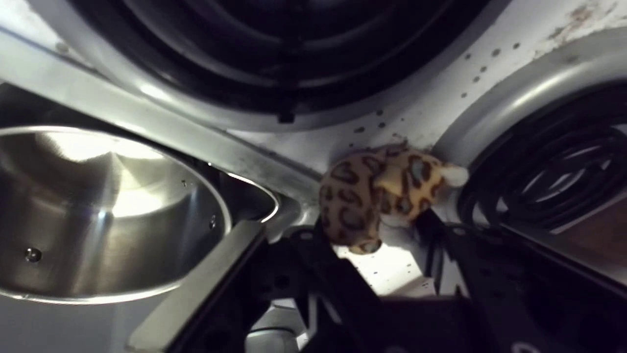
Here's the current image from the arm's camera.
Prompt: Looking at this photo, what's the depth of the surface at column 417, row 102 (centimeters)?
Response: 14.2

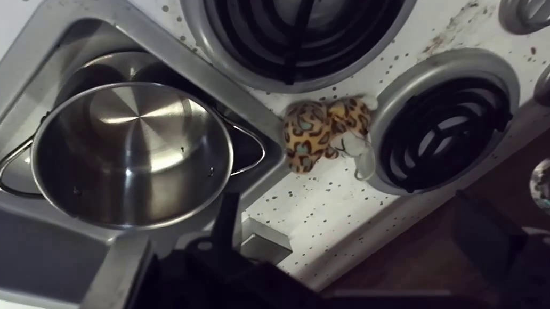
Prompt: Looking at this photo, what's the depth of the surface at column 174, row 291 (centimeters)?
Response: 11.0

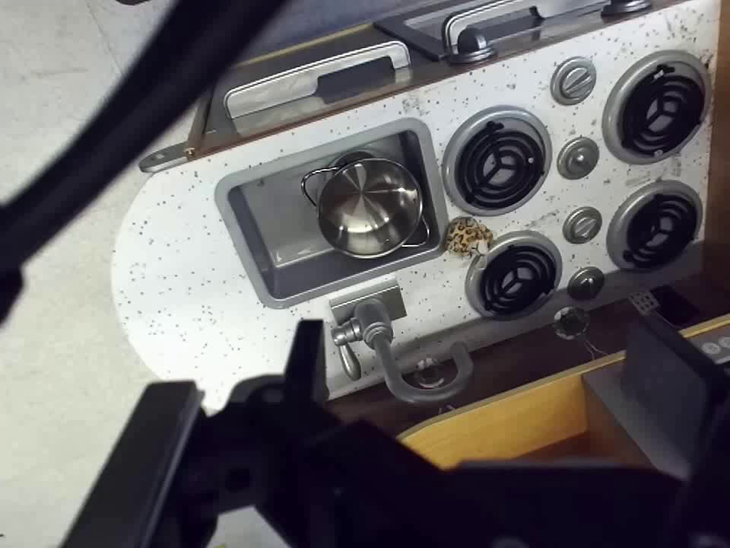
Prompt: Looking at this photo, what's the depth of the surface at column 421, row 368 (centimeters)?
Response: 79.2

